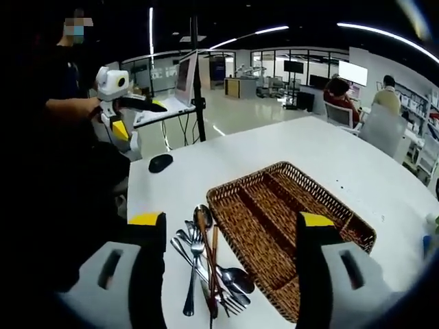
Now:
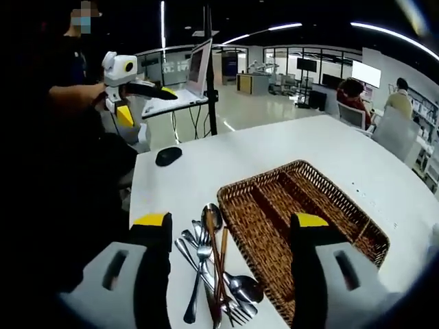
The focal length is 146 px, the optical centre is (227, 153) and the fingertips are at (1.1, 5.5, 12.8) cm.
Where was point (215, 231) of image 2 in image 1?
[207, 229]
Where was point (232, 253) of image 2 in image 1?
[222, 248]
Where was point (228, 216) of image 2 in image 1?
[217, 214]
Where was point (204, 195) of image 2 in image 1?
[195, 197]
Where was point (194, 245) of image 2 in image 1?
[188, 243]
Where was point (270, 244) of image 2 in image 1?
[257, 239]
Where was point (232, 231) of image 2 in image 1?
[221, 227]
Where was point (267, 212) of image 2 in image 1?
[253, 210]
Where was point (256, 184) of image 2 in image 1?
[241, 185]
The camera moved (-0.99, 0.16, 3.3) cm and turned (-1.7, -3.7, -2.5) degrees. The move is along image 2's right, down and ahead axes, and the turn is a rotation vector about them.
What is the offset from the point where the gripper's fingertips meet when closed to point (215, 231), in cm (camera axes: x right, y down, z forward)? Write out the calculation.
In image 1: (207, 229)
Lens distortion: small
Without the rotation = (207, 229) rotated by (1.7, 3.7, 2.5) degrees = (214, 222)
Shift in y = 222 − 231 = -9 px, too small to triangulate
Estimated depth ≈ 25.8 cm
Right of the camera ≈ -2.3 cm
Down from the camera ≈ 15.6 cm
Offset = (right, down, depth) − fingertips = (-2.3, 15.6, 25.8) − (1.1, 5.5, 12.8) = (-3.4, 10.1, 13.0) cm
Between the fingers? no
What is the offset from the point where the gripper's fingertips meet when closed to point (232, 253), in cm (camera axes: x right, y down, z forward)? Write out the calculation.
In image 1: (222, 248)
Lens distortion: too large to triangulate
Estimated depth ≈ 22.0 cm
Right of the camera ≈ 0.9 cm
Down from the camera ≈ 18.5 cm
Offset = (right, down, depth) − fingertips = (0.9, 18.5, 22.0) − (1.1, 5.5, 12.8) = (-0.2, 13.0, 9.2) cm
Between the fingers? no
